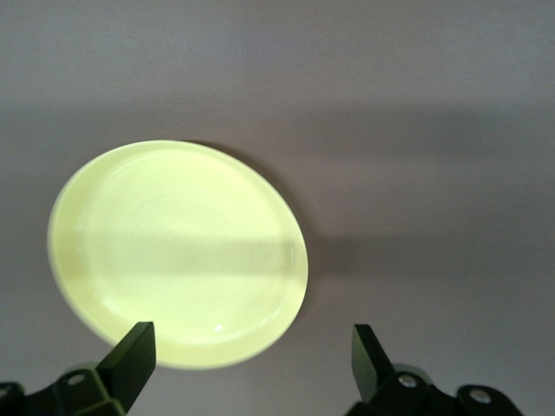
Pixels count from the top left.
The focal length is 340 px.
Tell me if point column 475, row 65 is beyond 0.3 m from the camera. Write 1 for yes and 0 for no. 0
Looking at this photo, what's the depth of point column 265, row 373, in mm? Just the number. 295
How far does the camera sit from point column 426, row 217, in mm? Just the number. 239
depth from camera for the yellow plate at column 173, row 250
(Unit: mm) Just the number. 255
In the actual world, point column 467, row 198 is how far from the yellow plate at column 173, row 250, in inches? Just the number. 8.5
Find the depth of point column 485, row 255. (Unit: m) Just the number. 0.246
